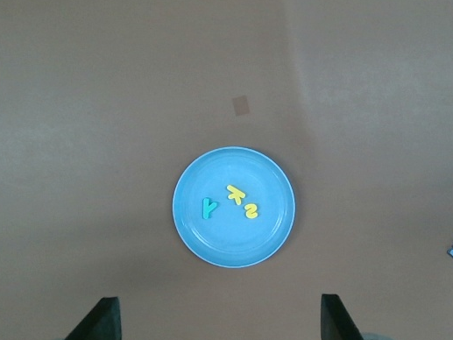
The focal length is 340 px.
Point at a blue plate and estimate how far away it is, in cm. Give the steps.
Position in the image: (234, 240)
Edge pixels: (173, 207), (295, 207)
Apparent size = 295 - 173 = 122 px
True size ≈ 20.0 cm
Distance = focal length * true size / apparent size = 340 * 20.0 / 122 = 55.7 cm
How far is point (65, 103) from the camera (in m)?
0.566
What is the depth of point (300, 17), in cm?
55.0
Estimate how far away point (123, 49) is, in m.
0.558
